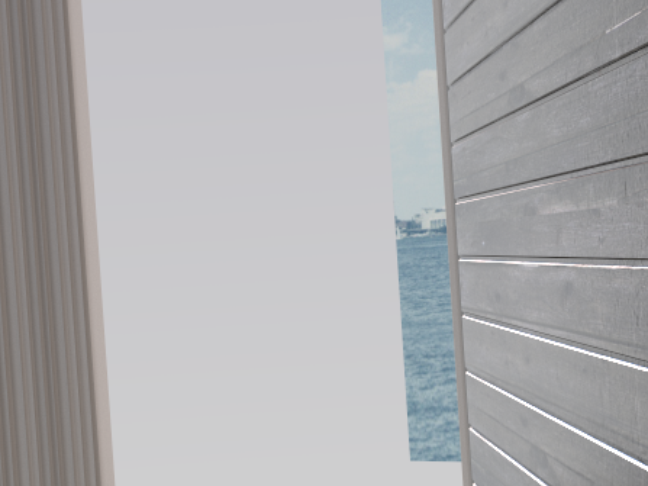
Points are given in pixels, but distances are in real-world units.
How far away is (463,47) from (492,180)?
36 centimetres

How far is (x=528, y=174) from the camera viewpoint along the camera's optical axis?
2152mm

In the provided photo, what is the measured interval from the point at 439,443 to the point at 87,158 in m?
31.6

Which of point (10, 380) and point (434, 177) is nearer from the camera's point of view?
point (10, 380)

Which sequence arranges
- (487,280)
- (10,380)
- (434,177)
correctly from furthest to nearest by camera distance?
(434,177) → (10,380) → (487,280)

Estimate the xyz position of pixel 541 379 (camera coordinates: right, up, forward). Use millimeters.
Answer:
(363, -228, 2149)

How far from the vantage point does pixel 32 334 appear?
3.27 m

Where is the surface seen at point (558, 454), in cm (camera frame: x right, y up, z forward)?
(38, -34, 206)

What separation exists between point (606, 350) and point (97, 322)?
183cm

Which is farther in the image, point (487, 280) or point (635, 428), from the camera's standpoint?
point (487, 280)

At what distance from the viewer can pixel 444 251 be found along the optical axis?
112 feet

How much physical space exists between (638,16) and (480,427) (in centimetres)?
137

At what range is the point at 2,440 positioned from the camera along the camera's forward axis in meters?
3.26

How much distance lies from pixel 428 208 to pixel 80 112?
102 ft

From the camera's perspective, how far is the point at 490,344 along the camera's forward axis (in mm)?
2571

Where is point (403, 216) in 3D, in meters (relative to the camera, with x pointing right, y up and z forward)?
(2.13, 0.69, 34.49)

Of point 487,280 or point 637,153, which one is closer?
point 637,153

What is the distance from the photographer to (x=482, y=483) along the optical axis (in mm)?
2763

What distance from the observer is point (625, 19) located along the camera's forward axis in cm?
159

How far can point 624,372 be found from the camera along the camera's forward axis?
5.51 ft

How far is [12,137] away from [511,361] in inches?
60.4

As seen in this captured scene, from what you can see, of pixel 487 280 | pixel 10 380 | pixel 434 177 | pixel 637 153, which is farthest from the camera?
pixel 434 177

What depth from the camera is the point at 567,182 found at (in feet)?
6.25
